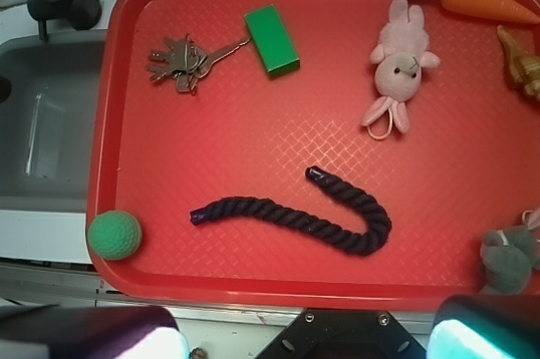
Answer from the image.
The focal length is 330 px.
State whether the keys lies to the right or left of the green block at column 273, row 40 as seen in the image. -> Left
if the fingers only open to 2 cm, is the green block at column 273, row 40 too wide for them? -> Yes
